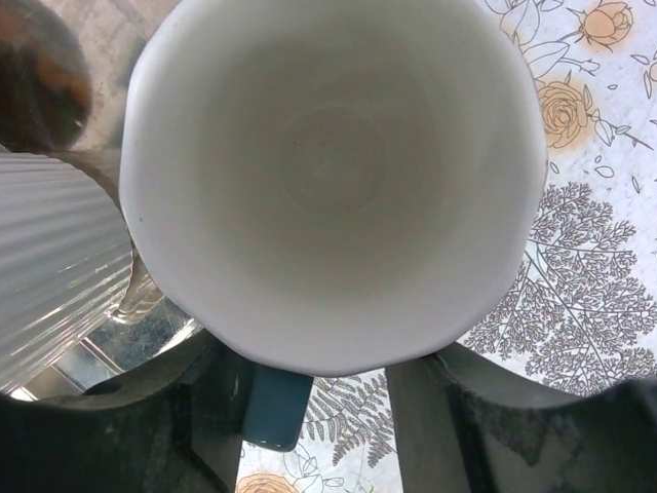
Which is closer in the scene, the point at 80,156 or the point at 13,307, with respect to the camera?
the point at 13,307

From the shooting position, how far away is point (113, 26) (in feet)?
0.605

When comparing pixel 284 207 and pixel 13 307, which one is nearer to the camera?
pixel 284 207

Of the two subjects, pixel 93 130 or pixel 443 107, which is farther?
pixel 93 130

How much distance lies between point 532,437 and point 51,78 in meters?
0.222

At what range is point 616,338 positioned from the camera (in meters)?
0.211

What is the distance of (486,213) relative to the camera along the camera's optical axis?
0.276 feet

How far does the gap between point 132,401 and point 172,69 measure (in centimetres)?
5.7

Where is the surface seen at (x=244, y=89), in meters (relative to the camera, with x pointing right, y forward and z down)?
(-0.017, 0.088, -0.031)

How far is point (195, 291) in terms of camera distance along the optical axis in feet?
0.289

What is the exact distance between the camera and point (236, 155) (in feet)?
0.305

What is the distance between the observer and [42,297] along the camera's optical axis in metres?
0.134

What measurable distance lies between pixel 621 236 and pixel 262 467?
20.8 centimetres

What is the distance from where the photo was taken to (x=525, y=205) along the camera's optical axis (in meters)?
0.082

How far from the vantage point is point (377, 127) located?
0.315 feet

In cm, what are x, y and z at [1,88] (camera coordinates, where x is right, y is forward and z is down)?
(-14.4, 19.1, -6.9)

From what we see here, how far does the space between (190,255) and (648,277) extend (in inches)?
8.28

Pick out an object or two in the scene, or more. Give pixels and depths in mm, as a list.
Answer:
- light blue mug (334, 175): 101 mm
